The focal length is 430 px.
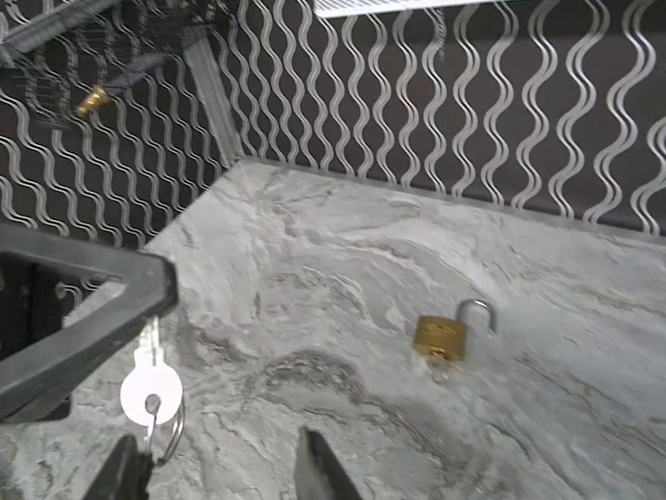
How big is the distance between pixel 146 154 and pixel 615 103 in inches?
27.82

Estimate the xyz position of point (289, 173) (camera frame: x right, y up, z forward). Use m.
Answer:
(-0.093, 0.142, 0.844)

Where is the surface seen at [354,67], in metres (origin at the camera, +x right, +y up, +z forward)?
(0.029, 0.277, 0.704)

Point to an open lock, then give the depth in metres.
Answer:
(440, 337), 0.530 metres

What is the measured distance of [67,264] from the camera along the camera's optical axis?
13.0 centimetres

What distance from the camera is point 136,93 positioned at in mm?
728

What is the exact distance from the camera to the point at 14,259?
0.430 ft

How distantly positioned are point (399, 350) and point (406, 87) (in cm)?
36.9

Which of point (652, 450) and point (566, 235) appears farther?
point (566, 235)

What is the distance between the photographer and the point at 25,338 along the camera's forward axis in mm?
134

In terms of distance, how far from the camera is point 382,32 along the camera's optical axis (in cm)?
64.8

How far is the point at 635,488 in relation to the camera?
43.4 cm

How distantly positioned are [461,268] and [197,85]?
609 mm

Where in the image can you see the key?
(147,387)

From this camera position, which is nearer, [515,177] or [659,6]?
[659,6]

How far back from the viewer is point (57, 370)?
0.399 feet

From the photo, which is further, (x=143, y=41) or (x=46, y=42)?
(x=143, y=41)

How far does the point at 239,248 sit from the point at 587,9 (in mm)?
520

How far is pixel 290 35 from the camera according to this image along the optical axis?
0.719 m
